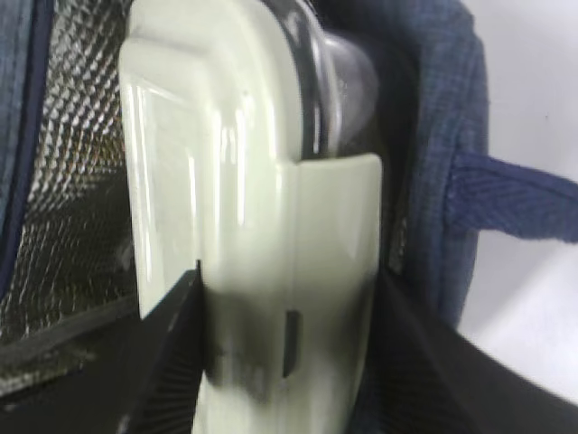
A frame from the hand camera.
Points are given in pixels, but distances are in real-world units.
If I drew a straight line from the point at 141,419 to the point at 528,341, how long would it be? Round it. Tell me briefly. -> Straight line: 20 cm.
Work out how far the point at 357,275 is from the point at 211,108. Round it. Answer in a sentence. -> It comes to 5 cm.
Estimate depth: the point at 357,275. Round it. Tell me briefly. -> 10 cm from the camera.
In this picture, how far from the camera is the point at 528,341? Round it. Tell me briefly. -> 21 cm or so.
Which is the far one, the point at 211,108 or the point at 141,419? Answer in a sentence. -> My answer is the point at 211,108.
